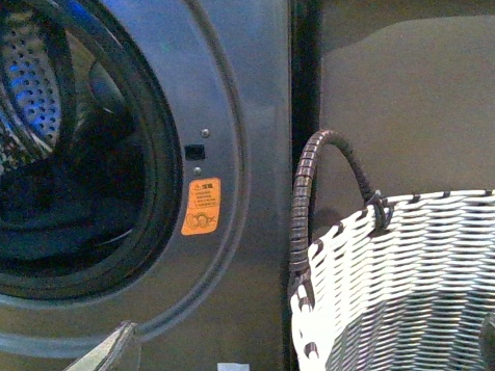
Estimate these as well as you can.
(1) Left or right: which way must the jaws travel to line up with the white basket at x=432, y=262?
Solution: Right
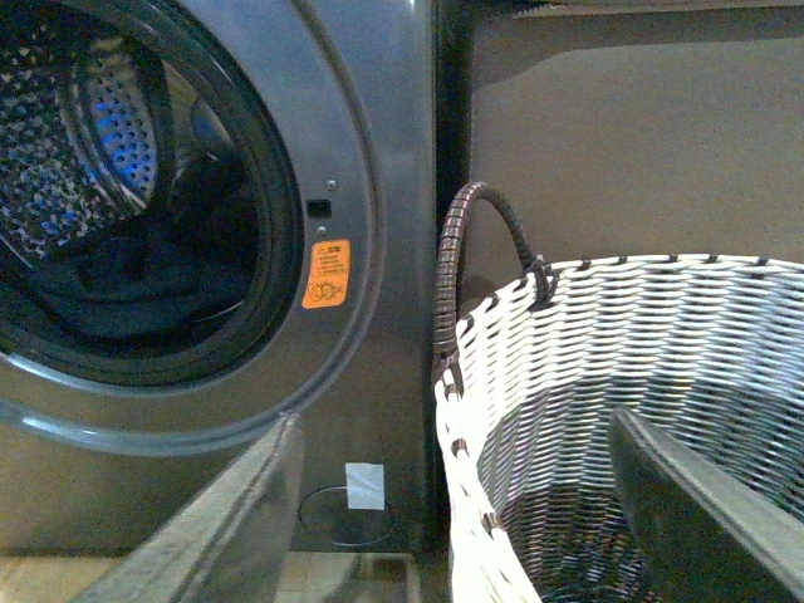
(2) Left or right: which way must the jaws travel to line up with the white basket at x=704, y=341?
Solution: Right
